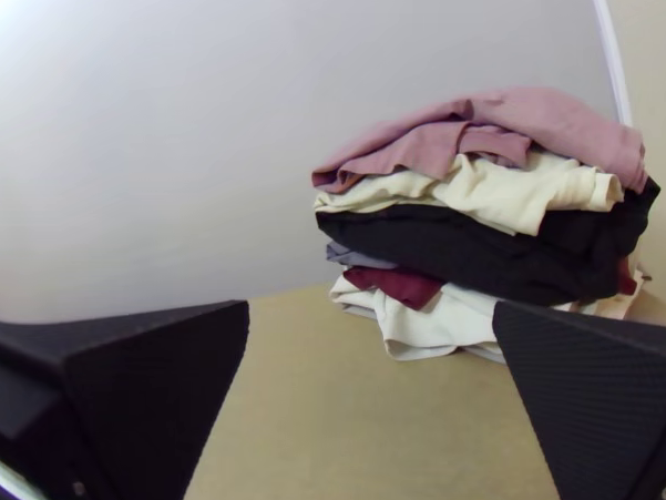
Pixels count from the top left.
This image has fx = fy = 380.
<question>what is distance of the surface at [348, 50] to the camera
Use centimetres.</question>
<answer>55.5</answer>
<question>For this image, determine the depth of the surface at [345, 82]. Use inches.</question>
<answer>22.6</answer>
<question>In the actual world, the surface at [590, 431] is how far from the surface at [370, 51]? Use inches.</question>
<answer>24.2</answer>
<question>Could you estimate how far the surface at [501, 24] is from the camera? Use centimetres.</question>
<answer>52.4</answer>
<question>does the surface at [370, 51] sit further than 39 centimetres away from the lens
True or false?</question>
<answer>True</answer>
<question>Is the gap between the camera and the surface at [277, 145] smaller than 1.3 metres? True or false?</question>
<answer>True</answer>
